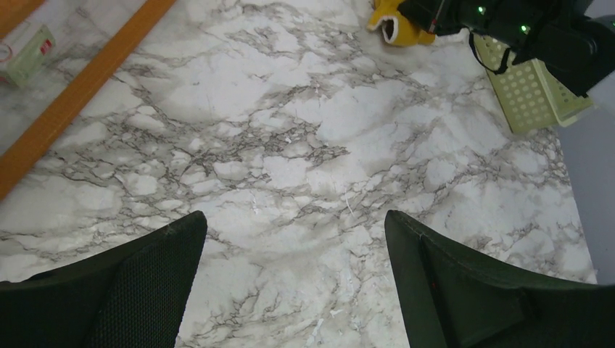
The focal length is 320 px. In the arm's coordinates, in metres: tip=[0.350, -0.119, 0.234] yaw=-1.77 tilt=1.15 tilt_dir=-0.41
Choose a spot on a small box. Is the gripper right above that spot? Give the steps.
Small box: pixel (28, 43)
Where the gripper would land: (216, 235)
Offset right in the picture ≈ -0.173 m
Offset up in the picture ≈ 0.154 m
Picture right, in the arm's axes = (cos(yaw), sin(yaw)) = (cos(-1.77), sin(-1.77)) = (-0.198, -0.980)
Picture up, in the arm's axes = (-sin(yaw), cos(yaw)) = (0.980, -0.198)
Move = offset right × picture right + offset up × picture up = -0.173 × (-0.198, -0.980) + 0.154 × (0.980, -0.198) = (0.185, 0.139) m
Target = tip + move = (0.350, -0.119) + (0.185, 0.139) = (0.535, 0.020) m
Length of the move = √(0.185² + 0.139²) = 0.231 m
Lined up (within 0.02 m)? 0.231 ≥ 0.02, so no
